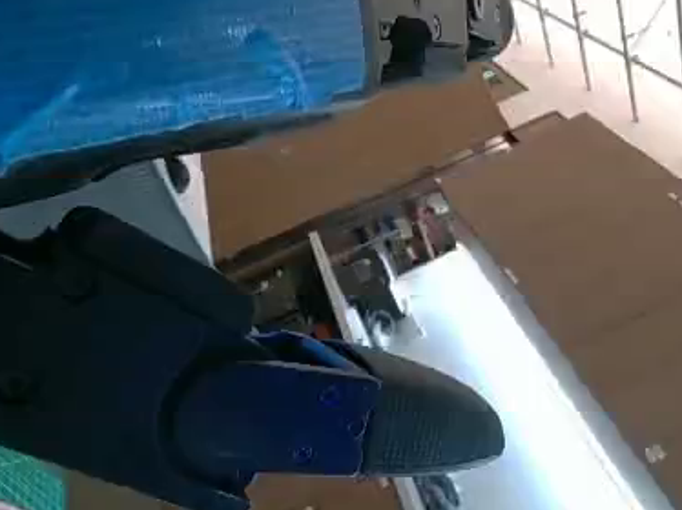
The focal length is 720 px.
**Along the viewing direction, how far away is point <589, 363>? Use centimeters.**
242.0 centimeters.

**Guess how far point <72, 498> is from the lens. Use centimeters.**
199.0 centimeters.

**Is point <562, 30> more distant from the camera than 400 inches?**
No.

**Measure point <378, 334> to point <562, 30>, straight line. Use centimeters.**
270.9 centimeters.

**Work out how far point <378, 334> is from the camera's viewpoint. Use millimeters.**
3373 millimeters.

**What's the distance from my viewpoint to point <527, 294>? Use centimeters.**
281.5 centimeters.

